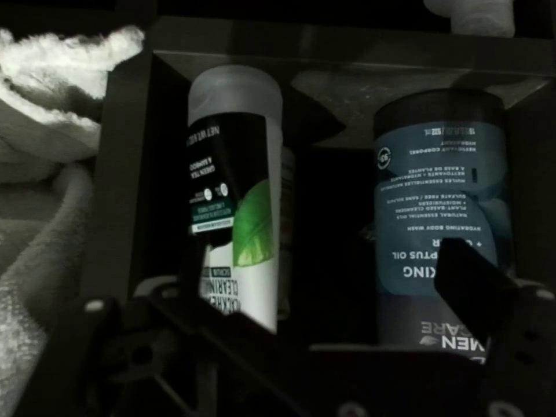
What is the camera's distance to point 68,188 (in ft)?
0.663

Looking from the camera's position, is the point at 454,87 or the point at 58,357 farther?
the point at 454,87

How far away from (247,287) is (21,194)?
0.137 m

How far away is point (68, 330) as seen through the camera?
9.6 centimetres

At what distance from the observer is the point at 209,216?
18.3 cm

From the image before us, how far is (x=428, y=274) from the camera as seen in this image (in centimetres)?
19.3

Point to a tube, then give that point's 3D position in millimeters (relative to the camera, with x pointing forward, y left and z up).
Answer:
(237, 174), at (181, 17, 15)

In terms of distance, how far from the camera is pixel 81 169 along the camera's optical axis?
217mm

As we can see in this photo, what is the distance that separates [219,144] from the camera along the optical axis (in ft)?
0.603

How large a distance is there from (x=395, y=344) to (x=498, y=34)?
149 millimetres

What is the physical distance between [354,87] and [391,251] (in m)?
0.081

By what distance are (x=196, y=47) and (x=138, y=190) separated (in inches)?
2.63

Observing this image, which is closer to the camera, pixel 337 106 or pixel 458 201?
pixel 458 201

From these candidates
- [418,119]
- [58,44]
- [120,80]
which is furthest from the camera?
[418,119]

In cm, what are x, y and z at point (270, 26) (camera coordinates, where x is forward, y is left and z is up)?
(18.5, 0.3, 7.9)

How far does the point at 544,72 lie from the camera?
0.197 metres

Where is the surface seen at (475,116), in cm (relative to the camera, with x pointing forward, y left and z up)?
(20.8, -9.3, 4.3)

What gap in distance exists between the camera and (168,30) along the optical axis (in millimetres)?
181
